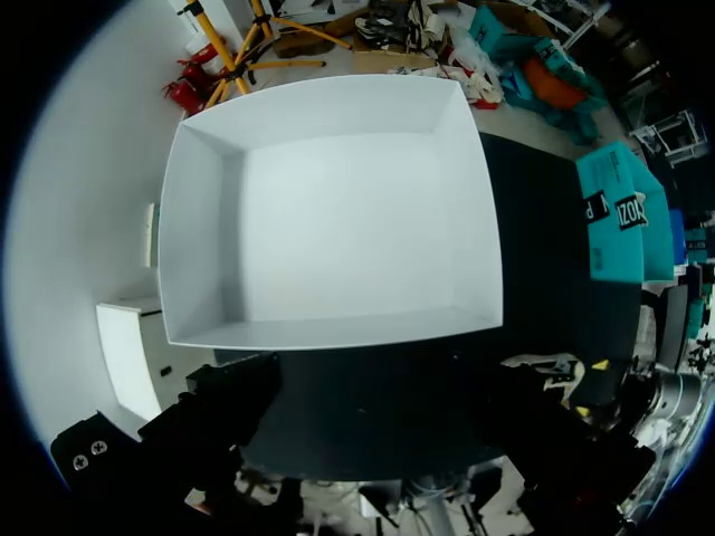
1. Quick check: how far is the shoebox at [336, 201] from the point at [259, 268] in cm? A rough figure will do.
~16cm
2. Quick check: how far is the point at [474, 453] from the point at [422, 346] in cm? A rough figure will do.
~30cm
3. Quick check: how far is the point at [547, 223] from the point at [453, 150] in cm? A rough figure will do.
~26cm
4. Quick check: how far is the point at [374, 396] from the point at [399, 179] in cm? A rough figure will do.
~35cm
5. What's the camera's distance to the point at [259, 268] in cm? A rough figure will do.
~34cm
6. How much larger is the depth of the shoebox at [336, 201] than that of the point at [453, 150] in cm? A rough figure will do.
~7cm
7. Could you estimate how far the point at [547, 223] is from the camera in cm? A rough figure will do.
~35cm
